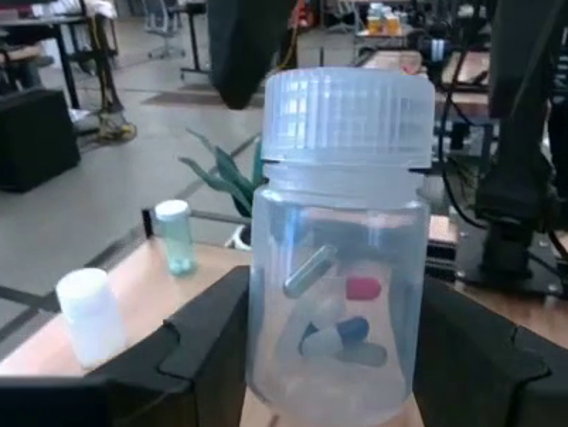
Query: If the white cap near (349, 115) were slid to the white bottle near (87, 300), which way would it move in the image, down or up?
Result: down
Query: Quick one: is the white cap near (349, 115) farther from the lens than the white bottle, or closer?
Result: closer
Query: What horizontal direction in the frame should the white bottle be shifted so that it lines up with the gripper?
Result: right
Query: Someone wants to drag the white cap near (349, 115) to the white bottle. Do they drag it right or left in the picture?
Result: left
